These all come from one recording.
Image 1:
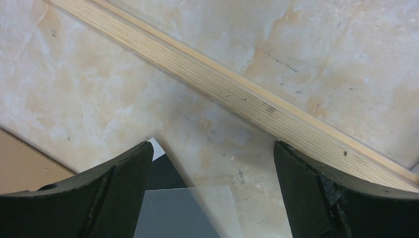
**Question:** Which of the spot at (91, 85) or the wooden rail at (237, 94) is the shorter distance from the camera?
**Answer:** wooden rail at (237, 94)

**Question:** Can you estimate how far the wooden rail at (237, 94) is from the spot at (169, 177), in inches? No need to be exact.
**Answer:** 4

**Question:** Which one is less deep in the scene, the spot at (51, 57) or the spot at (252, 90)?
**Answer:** spot at (252, 90)

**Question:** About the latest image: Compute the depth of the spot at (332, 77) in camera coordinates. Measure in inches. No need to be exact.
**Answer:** 5

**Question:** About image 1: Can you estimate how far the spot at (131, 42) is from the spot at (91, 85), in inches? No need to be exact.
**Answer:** 2

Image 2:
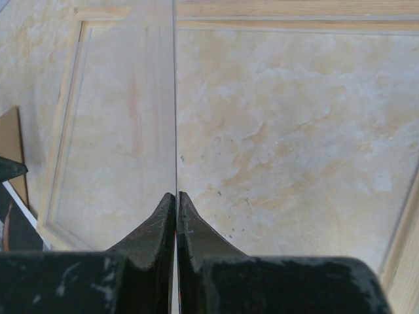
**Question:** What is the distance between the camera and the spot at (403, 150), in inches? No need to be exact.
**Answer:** 8

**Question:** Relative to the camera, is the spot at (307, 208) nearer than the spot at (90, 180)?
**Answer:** Yep

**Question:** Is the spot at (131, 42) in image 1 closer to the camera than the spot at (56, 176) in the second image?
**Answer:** Yep

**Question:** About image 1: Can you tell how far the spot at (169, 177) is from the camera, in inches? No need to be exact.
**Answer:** 7

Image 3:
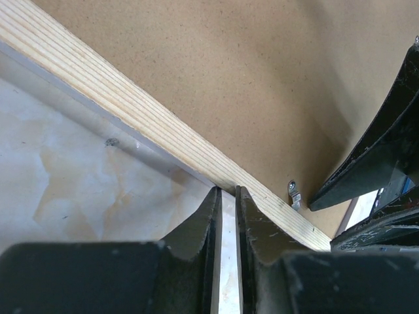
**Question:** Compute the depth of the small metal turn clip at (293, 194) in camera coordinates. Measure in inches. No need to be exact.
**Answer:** 7

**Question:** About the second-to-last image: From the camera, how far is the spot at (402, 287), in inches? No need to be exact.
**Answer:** 8

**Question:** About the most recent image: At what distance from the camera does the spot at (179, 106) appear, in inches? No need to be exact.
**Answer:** 5

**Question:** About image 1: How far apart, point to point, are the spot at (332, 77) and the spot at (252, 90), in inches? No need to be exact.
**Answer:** 2

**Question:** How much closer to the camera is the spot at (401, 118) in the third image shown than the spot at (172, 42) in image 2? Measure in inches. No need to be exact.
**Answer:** 6

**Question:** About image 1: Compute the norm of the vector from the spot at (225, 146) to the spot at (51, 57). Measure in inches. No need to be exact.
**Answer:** 7

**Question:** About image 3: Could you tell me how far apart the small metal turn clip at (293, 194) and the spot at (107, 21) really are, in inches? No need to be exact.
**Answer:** 6

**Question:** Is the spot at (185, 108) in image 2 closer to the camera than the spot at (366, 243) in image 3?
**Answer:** Nope

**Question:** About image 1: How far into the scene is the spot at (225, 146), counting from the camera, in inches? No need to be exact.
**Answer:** 6

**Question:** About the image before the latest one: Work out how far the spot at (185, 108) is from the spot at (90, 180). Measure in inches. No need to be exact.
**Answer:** 7

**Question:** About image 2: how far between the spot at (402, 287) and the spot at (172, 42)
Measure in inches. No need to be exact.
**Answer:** 12

